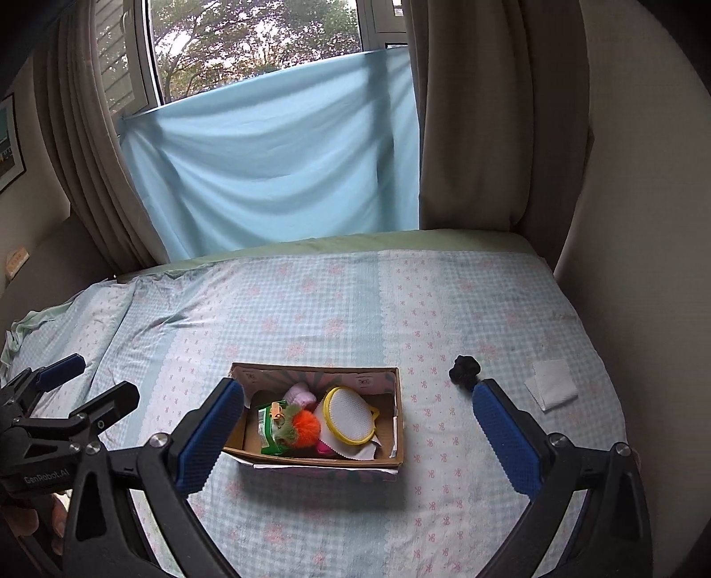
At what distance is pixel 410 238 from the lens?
84.8 centimetres

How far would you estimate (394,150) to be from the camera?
888 mm

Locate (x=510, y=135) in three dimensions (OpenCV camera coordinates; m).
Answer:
(0.447, -0.476, 0.574)

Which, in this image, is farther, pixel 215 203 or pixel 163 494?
pixel 215 203

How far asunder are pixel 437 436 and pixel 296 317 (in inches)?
17.07

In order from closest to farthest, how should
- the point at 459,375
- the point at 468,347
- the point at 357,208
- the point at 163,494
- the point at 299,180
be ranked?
the point at 163,494
the point at 459,375
the point at 468,347
the point at 299,180
the point at 357,208

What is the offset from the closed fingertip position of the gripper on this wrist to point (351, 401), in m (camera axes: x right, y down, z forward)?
(-0.006, 0.137, 0.329)

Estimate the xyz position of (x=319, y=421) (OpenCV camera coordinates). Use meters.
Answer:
(-0.061, 0.212, 0.451)

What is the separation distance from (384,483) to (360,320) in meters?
0.373

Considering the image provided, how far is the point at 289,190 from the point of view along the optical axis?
100.1cm

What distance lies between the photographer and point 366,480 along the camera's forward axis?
0.389 metres

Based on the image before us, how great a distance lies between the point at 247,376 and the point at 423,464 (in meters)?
0.374

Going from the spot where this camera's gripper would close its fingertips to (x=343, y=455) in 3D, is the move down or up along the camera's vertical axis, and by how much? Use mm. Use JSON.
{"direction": "down", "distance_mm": 216}

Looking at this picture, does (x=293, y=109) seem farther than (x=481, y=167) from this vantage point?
Yes

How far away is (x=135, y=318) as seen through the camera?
2.509 ft

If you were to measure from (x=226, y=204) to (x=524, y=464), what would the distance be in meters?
1.238

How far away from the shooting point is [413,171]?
0.945 m

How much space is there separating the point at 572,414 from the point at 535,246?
65.1cm

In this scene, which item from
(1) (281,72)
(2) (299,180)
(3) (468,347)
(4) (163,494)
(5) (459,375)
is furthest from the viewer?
(2) (299,180)

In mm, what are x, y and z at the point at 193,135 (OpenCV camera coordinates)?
(-641, -667, 801)

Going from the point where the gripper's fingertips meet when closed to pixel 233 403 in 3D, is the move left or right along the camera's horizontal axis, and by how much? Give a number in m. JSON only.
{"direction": "left", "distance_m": 0.050}

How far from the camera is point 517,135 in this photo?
571mm

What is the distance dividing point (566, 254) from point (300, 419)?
996 millimetres

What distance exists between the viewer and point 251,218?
108.4 centimetres

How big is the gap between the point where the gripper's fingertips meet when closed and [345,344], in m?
0.482

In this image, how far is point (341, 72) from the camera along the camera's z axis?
2.229ft

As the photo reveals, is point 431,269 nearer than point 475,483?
No
